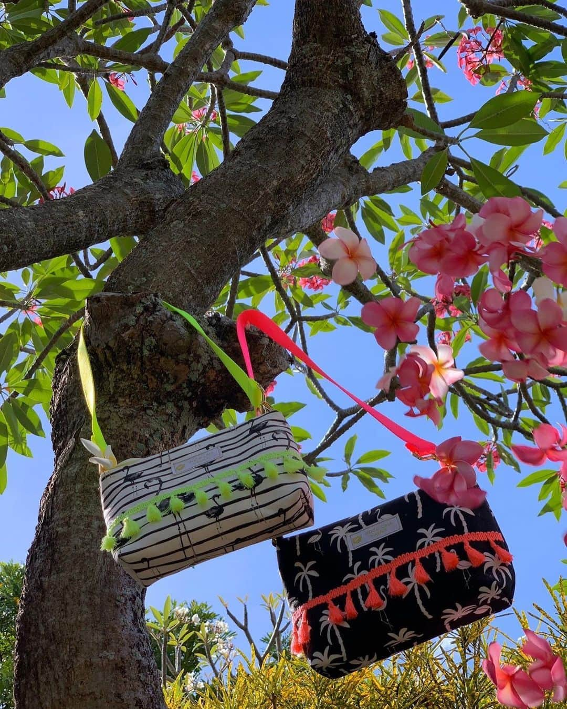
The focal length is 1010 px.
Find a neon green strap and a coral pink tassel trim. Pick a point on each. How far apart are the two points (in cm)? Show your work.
Neon green strap: pixel (221, 355), depth ≈ 101.1 cm
Coral pink tassel trim: pixel (394, 581), depth ≈ 99.1 cm
Gap in the image plane ≈ 27.8 cm
Depth gap = 101.1 - 99.1 = 2.0 cm
Total distance = √(gap in the image plane² + depth gap²) = √(27.8² + 2.0²) = 27.9 cm
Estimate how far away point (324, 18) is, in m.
1.376
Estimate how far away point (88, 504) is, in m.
0.997
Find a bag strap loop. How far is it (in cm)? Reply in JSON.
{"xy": [302, 355], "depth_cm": 103.7}
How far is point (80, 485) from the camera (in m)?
1.012
